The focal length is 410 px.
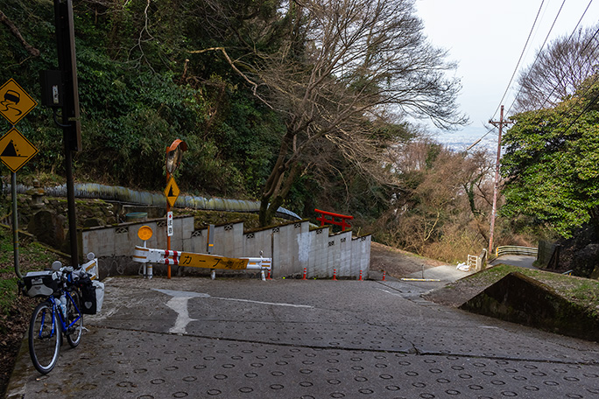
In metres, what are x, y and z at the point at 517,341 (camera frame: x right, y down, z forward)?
(3.38, 2.21, 6.29)

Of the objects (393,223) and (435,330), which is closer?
(435,330)

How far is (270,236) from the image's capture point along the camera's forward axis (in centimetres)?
1548

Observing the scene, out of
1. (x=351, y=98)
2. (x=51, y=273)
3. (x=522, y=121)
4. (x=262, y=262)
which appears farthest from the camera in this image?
(x=522, y=121)

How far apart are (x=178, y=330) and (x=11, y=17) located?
15683 mm

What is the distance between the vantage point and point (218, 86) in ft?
73.9

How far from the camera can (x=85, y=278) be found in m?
4.91

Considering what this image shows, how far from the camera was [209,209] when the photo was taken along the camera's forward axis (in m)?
18.5

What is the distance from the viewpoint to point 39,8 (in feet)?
51.9

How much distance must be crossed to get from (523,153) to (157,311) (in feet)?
72.6

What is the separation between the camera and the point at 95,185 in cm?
1452

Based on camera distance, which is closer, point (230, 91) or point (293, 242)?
point (293, 242)

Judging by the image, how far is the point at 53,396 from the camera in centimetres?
351

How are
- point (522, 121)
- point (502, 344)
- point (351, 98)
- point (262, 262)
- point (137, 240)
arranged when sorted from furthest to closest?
1. point (522, 121)
2. point (351, 98)
3. point (262, 262)
4. point (137, 240)
5. point (502, 344)

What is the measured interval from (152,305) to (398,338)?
432cm

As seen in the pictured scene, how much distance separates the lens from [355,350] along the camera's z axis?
523 cm

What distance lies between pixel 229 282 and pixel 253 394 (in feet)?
27.9

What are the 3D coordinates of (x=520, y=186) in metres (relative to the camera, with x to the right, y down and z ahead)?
(12.82, -0.74, 23.48)

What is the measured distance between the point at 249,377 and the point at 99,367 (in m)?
1.56

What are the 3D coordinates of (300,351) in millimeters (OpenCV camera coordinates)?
(16, 1898, 5059)

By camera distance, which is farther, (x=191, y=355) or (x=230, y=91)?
(x=230, y=91)

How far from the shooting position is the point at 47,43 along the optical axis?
15609mm

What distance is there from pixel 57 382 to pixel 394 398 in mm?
3152
